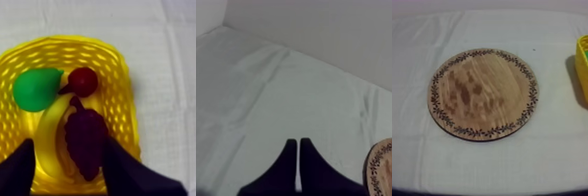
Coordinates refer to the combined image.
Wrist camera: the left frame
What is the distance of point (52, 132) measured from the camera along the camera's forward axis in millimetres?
298

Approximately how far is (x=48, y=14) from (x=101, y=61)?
0.153 metres

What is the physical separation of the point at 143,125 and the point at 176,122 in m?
0.066

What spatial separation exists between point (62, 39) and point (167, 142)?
25.1 cm

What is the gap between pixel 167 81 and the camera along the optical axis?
0.355m

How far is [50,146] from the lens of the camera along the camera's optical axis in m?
0.297

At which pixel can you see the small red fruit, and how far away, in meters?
(82, 81), 0.295 meters

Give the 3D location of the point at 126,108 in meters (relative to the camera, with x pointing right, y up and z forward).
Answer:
(0.037, -0.013, 0.256)

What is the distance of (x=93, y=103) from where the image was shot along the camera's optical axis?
0.332 m

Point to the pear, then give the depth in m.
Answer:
(35, 90), 0.271 m

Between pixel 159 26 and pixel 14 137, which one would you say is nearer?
pixel 14 137

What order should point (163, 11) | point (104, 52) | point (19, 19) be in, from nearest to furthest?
point (104, 52), point (19, 19), point (163, 11)

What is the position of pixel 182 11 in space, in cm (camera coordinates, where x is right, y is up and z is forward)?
(18.1, 18.1, 37.4)

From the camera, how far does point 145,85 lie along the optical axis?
35.0 centimetres

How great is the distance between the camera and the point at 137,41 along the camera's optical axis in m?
0.357

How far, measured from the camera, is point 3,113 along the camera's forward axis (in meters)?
0.261

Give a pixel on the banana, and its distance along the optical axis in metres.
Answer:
(49, 136), 0.297 metres

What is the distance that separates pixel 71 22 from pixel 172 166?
322 millimetres

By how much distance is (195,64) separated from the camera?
366 millimetres

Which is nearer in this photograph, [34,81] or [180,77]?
[34,81]
